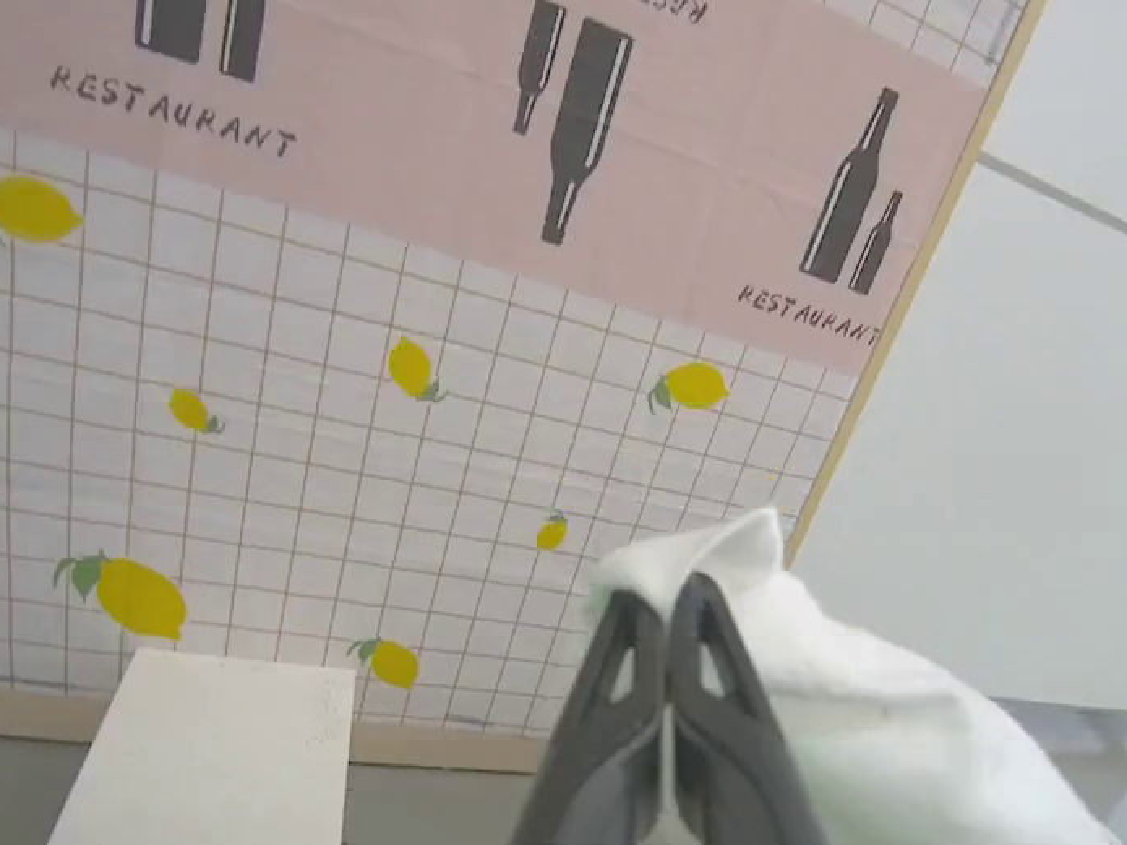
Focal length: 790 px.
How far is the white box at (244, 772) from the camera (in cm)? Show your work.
Actual span ≈ 22.6 cm
Edge pixels: (86, 757), (347, 783)
Span in pixels = sqrt((347 - 86)^2 + (783 - 757)^2) = 262 px
Distance = focal length * actual span / span in pixels = 790 * 22.6 / 262 = 68.1 cm
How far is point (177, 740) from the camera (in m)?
0.740
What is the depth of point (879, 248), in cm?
82.0
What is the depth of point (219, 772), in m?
0.721
